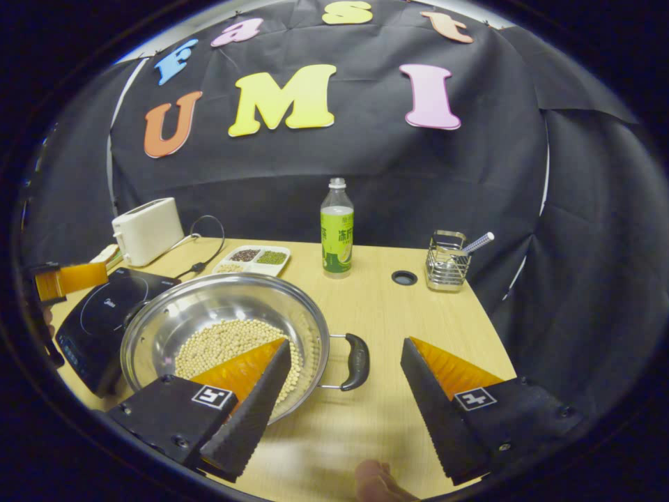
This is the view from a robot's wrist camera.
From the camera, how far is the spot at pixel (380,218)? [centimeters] 69.3 centimeters
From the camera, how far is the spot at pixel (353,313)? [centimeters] 36.0 centimeters
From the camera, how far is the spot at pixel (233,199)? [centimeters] 70.0 centimeters
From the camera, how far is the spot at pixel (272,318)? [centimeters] 31.1 centimeters
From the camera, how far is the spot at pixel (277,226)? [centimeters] 73.6 centimeters
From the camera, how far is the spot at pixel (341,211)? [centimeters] 40.0 centimeters
